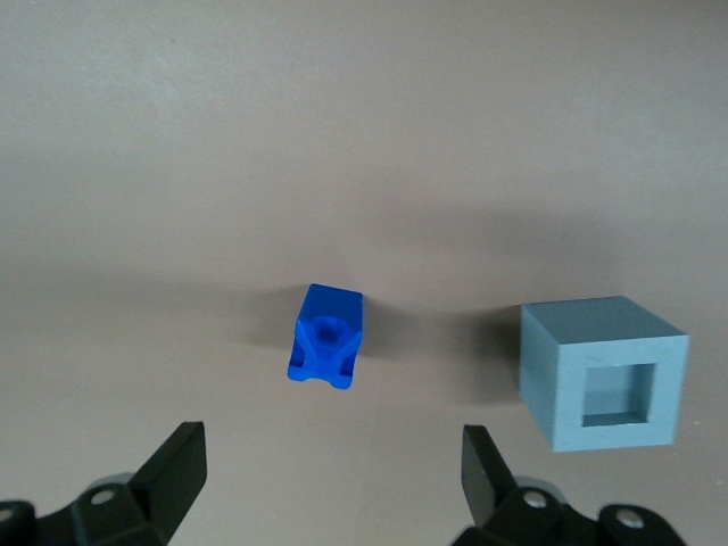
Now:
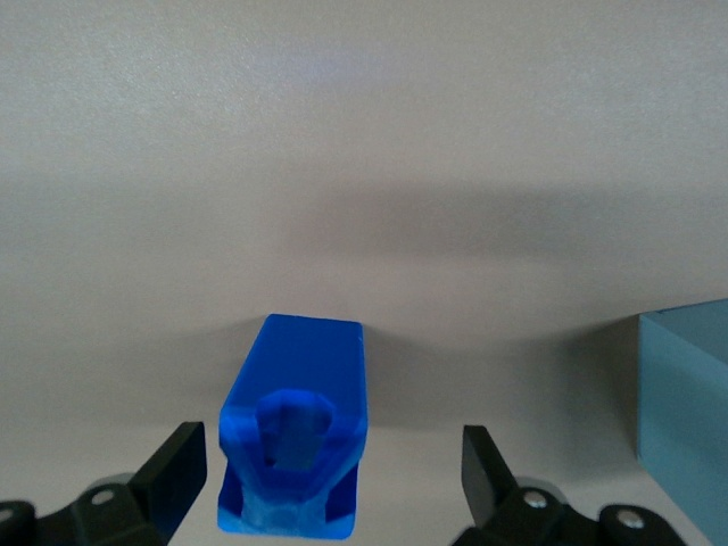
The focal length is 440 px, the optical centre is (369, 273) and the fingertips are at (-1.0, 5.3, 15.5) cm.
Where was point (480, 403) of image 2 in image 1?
[425, 348]
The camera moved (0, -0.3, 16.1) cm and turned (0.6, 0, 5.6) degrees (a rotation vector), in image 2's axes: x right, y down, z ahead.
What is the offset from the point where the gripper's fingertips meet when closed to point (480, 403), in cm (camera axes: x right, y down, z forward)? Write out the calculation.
Match in image 1: (425, 348)
Lens distortion: small
Corrected for the turn = (425, 348) rotated by (-0.6, 0, -5.6) degrees = (432, 347)
Disparity in y = 347 - 403 = -56 px
Pixels from centre = 347 - 273 = 74 px
Depth = (focal length * move down - pixels from centre * move ahead) / disparity = (440 * (-0.3) - 74 * 16.1) / (-56) = (-132 - 1191.4) / (-56) = -1323.4 / (-56) = 23.6 cm
Right of the camera = (x - centre x) * depth / focal length = (480 - 369) * 23.6 / 440 = 6.0 cm
Down from the camera = (y - centre y) * depth / focal length = (403 - 273) * 23.6 / 440 = 7.0 cm
Offset = (right, down, depth) - fingertips = (6.0, 7.0, 23.6) - (-1.0, 5.3, 15.5) = (7.0, 1.7, 8.1) cm
Is that point where the fingertips would close? no
